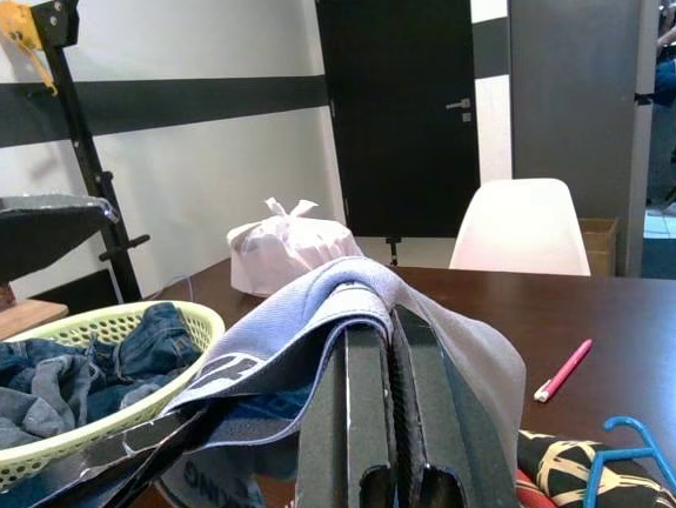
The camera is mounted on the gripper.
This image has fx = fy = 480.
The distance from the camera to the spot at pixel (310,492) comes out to 6.3 centimetres.
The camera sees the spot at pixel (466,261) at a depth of 125.8 centimetres.
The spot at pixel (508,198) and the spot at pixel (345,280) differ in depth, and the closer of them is the spot at pixel (345,280).
